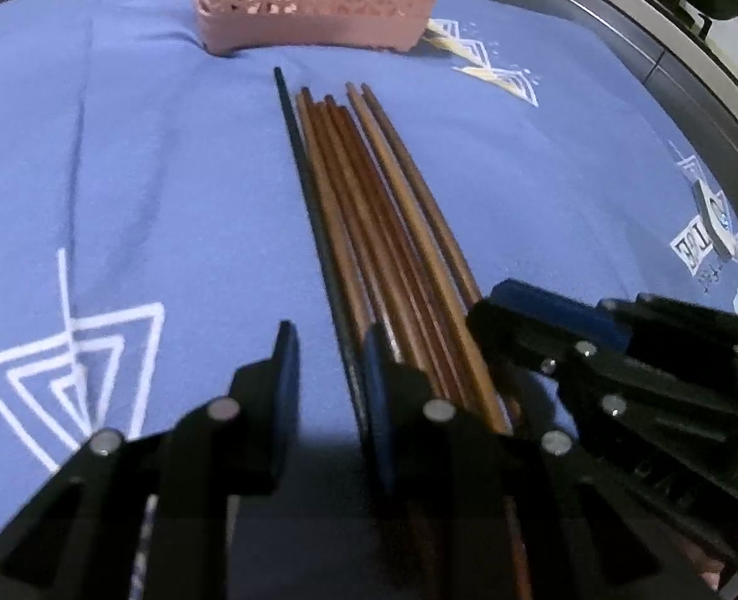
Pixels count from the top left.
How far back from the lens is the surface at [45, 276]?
4.3 in

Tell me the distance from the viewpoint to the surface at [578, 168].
9.5 in

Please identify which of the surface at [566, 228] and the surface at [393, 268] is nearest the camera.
the surface at [393, 268]

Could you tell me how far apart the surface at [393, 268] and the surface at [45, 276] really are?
5.4 in

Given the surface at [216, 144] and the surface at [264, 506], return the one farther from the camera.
the surface at [216, 144]

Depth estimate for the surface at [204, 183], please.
5.8 in

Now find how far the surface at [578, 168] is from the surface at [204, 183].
9.6 in

